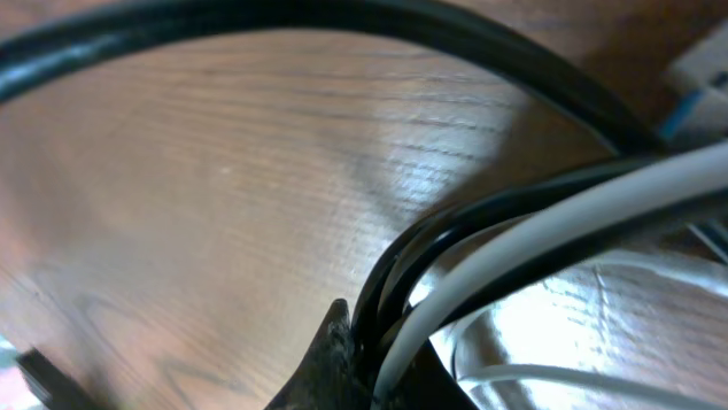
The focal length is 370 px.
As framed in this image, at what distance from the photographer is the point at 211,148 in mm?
142

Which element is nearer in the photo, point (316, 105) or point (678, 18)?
point (678, 18)

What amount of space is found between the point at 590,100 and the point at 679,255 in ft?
0.122

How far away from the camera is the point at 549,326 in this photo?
9.6 cm

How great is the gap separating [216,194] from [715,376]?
0.522 feet

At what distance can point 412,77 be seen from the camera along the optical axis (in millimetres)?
92

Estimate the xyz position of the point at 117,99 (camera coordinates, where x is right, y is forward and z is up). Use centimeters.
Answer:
(-11.1, 16.5, 4.7)

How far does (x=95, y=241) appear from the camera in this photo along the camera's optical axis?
24.0 centimetres

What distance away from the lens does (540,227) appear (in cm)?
6.2

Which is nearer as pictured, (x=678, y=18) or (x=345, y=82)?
(x=678, y=18)

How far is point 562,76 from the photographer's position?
7.2 cm

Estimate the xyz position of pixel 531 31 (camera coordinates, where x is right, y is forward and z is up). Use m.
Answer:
(0.034, 0.075, 0.035)

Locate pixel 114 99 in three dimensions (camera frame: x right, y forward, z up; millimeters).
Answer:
(-113, 167, 48)

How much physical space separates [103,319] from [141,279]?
0.107m

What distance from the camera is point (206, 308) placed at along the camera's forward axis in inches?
7.56

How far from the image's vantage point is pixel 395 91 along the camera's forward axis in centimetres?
9.5

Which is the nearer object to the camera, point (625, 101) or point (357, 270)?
point (625, 101)

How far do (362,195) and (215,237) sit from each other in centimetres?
8.4

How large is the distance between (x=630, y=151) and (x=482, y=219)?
30 mm

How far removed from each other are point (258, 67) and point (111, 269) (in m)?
0.203

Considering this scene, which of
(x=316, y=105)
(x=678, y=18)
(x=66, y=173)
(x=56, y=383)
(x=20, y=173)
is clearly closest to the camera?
(x=678, y=18)

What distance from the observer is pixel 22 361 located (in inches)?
18.76

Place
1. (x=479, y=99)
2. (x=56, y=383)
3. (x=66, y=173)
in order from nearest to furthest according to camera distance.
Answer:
(x=479, y=99) → (x=66, y=173) → (x=56, y=383)
